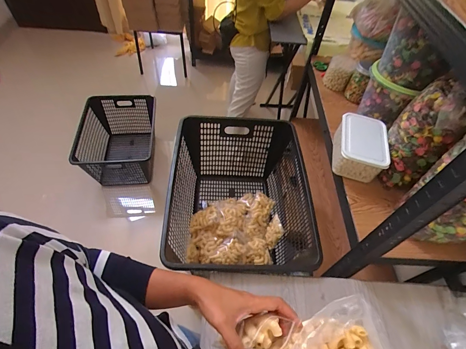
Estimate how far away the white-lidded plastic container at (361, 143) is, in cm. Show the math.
Endpoints: (360, 114), (360, 182)
True span: about 19.5 cm
Apparent span = 182 - 114 = 68 px
Focal length: about 270 px
Distance = focal length * true span / apparent span = 270 * 19.5 / 68 = 77.4 cm
